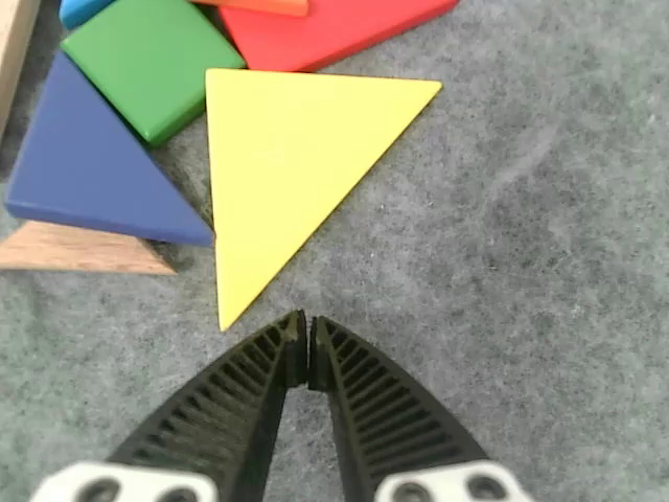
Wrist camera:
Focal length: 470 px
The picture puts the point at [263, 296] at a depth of 0.129 m.
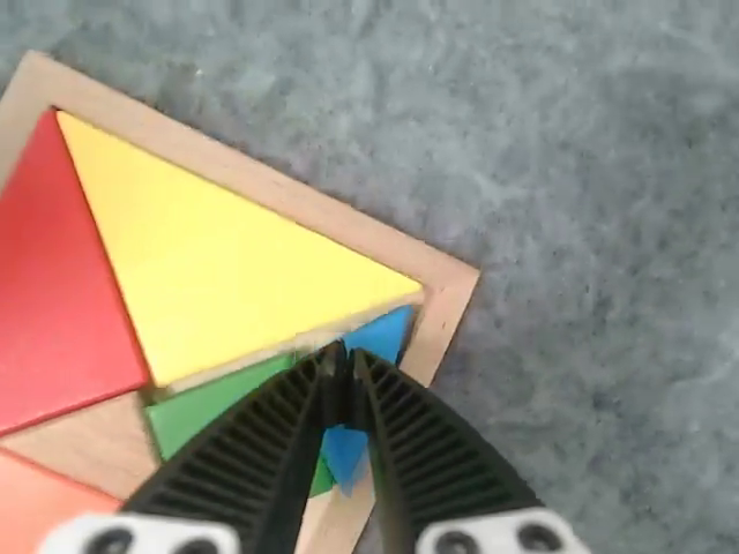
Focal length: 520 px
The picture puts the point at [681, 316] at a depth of 0.145 m.
